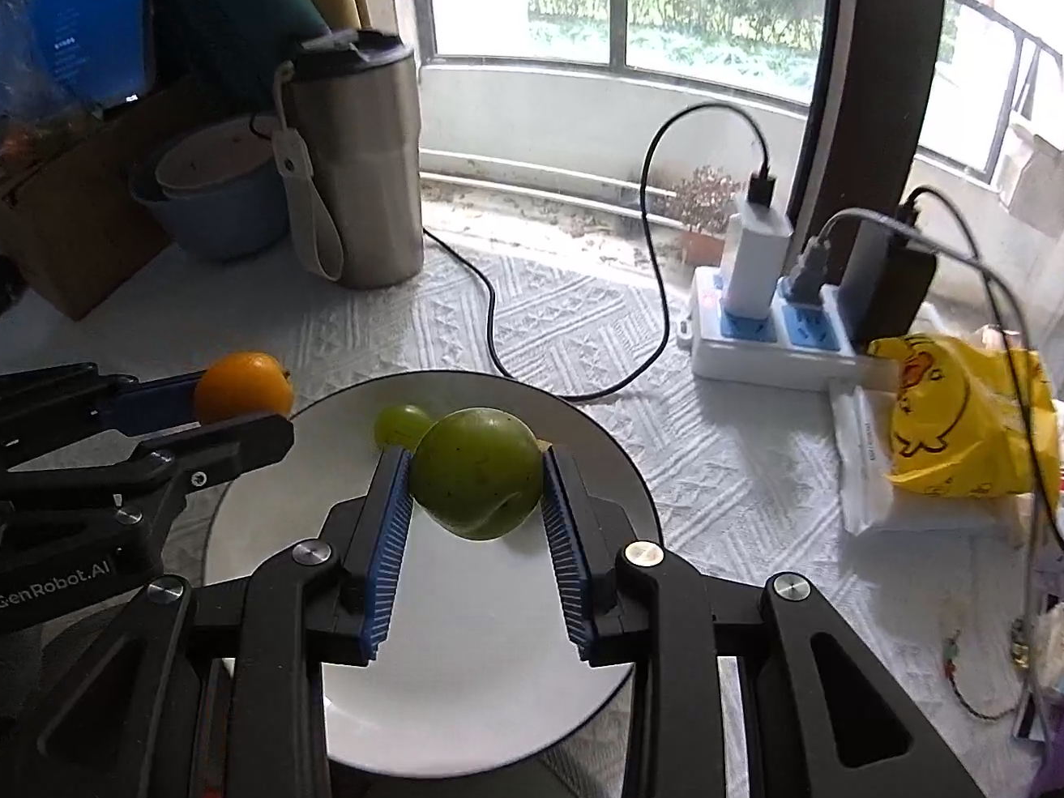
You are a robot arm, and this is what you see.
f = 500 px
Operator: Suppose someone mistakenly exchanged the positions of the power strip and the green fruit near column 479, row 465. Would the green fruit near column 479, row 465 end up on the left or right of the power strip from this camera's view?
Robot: Right.
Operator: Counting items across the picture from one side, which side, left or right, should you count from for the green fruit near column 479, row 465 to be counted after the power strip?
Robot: Right.
